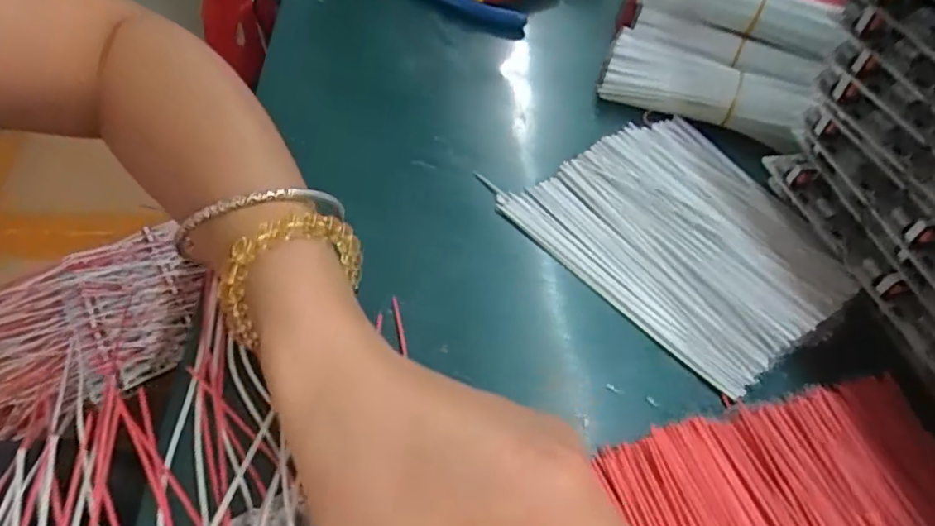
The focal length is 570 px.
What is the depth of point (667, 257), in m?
0.275
